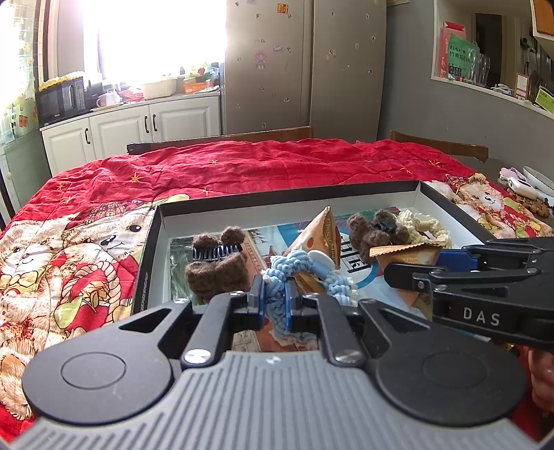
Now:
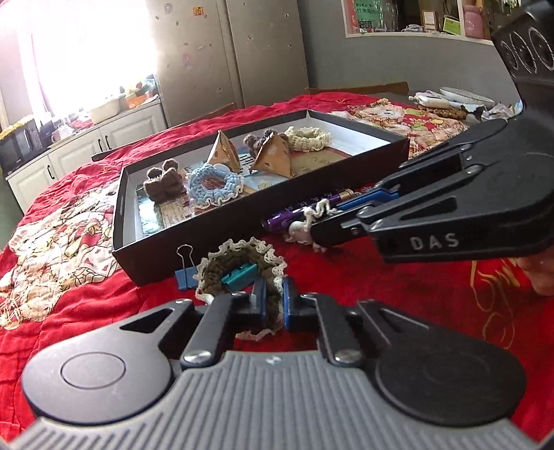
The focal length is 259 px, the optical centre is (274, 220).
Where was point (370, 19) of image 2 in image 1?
[461, 66]
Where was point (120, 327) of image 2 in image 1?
on the gripper
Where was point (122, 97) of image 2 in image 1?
[181, 79]
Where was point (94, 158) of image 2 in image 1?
[129, 148]
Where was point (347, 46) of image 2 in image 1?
[430, 89]
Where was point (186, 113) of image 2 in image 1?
[245, 114]
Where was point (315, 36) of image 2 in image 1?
[397, 68]
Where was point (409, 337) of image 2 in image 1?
on the gripper
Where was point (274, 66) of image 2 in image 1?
[349, 89]
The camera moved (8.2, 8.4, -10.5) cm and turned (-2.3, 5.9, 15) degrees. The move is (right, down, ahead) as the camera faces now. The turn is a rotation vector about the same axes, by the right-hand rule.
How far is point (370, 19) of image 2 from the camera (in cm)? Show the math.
Match in image 1: (461, 66)
Lens distortion: too large to triangulate
Estimated depth ≈ 95.2 cm
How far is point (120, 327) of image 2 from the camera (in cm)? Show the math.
Match in image 1: it moves with the camera, so can't triangulate
Estimated depth ≈ 6.8 cm
